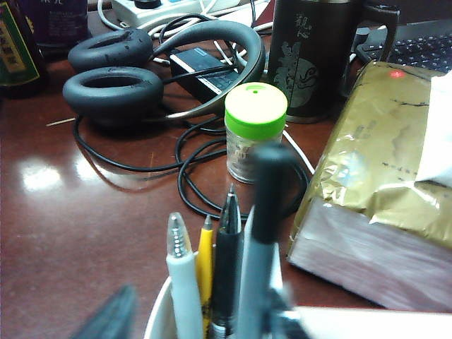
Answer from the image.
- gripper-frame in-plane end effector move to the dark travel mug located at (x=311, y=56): 3.2 in right / 0.5 in up
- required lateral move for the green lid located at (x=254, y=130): Right
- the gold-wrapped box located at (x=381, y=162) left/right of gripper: Right
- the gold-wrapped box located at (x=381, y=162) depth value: 7.6 in
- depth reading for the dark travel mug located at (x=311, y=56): 12.2 in
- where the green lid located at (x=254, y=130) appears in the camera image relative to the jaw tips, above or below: Above
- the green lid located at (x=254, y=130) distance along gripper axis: 6.5 in
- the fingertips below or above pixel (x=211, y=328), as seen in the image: Above
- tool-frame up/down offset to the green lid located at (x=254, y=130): 0.9 in down
